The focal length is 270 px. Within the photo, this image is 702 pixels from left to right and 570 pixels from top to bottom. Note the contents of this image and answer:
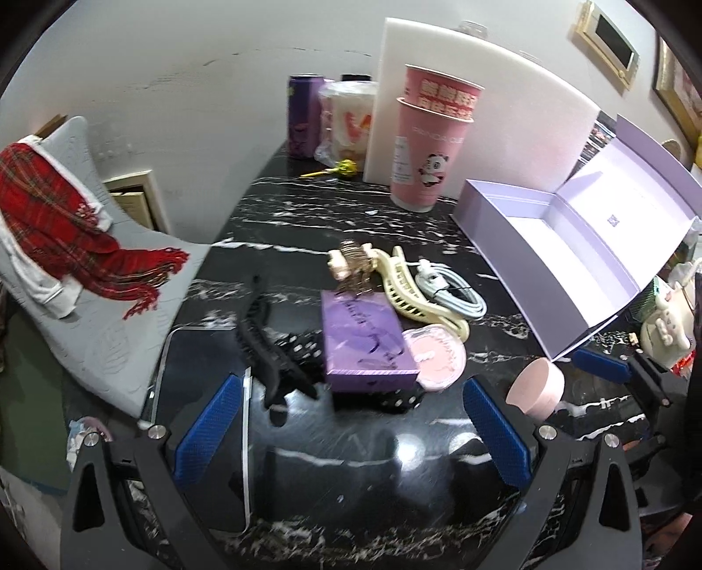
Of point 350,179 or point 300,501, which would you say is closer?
point 300,501

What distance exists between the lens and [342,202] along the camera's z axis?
318 millimetres

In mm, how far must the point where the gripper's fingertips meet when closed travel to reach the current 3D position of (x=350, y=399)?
52

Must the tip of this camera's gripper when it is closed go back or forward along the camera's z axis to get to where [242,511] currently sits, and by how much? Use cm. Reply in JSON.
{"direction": "back", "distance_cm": 2.1}

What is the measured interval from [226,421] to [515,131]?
1.419 ft

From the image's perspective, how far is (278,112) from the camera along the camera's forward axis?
0.471m

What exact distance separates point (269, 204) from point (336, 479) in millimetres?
291

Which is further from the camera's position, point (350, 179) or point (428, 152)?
point (350, 179)

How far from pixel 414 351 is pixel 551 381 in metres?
0.102

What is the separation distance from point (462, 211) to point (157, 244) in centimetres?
73.8

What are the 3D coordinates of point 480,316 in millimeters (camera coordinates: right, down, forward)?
(102, 15, 195)

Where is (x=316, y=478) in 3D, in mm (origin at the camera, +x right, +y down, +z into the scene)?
(-21, 109, 135)

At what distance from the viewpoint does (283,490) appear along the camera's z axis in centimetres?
12.7

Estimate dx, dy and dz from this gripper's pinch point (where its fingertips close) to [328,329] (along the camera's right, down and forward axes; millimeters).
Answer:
(-13, -15, 31)

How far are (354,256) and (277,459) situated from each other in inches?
6.07

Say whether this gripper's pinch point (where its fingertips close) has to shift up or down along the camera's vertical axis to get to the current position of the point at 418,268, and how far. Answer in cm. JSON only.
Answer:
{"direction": "up", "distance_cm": 6.0}

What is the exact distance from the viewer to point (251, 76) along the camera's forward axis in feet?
1.310

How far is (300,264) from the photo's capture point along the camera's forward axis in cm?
24.4

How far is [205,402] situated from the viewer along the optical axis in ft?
0.271

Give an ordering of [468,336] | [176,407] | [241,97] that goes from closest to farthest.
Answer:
1. [176,407]
2. [468,336]
3. [241,97]

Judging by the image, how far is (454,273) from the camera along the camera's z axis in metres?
0.242

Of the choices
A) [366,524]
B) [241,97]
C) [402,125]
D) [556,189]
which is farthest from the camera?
[241,97]

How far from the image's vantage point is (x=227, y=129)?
495 millimetres

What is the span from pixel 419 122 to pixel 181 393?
0.316 m

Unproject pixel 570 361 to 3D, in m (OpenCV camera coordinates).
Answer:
(0.227, 0.067, 0.203)

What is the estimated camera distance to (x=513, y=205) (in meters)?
0.335

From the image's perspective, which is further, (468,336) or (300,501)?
(468,336)
